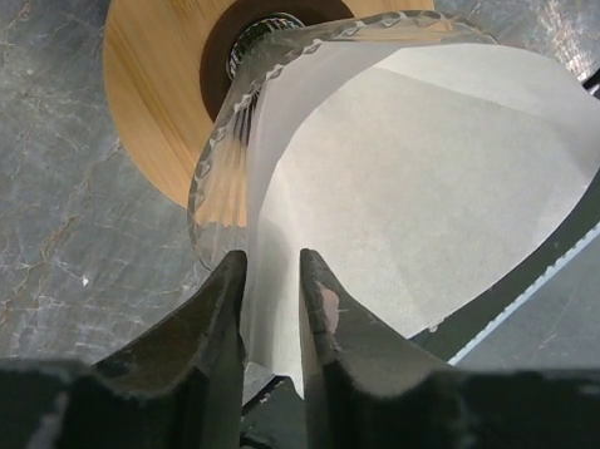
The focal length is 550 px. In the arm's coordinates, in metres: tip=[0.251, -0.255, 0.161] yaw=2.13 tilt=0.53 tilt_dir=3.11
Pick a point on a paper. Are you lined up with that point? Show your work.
Paper: at (427, 147)
Where the gripper would land: (180, 108)
Error right in the image ≈ 0.048 m
Error up in the image ≈ 0.026 m (measured parallel to the ground, though from here the point appears below the landing spot)
Image right, in the arm's axes = (cos(yaw), sin(yaw)) = (cos(2.13), sin(2.13)) = (-0.531, 0.848)
Image up, in the arm's axes = (-sin(yaw), cos(yaw)) = (-0.848, -0.531)
Move = error right * image right + error up * image up = 0.048 * (-0.531, 0.848) + 0.026 * (-0.848, -0.531) = (-0.048, 0.027) m
New position = tip + move = (0.251, -0.255) + (-0.048, 0.027) = (0.203, -0.228) m
Length of the move = sqrt((-0.048)^2 + 0.027^2) = 0.055 m
Lined up (within 0.02 m)? 0.055 >= 0.02, so no
